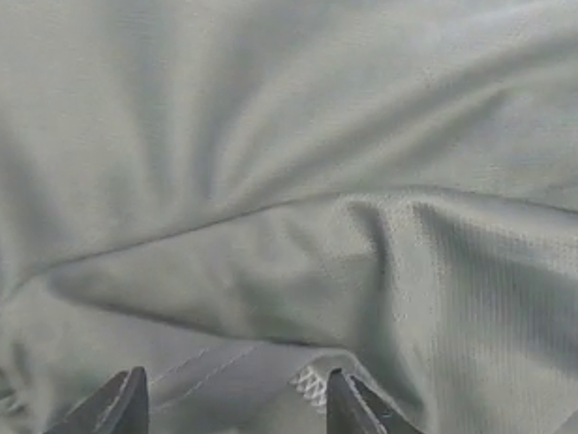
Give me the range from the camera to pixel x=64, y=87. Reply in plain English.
Pixel x=64, y=87 appears at a camera distance of 19.7 cm.
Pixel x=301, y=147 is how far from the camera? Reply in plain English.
The distance between the lens and pixel x=301, y=147 is 20.3 cm.
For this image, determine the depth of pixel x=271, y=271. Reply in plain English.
Pixel x=271, y=271 is at a depth of 20.4 cm.
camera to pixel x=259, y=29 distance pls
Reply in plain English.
The picture puts pixel x=259, y=29 at a depth of 20.1 cm.
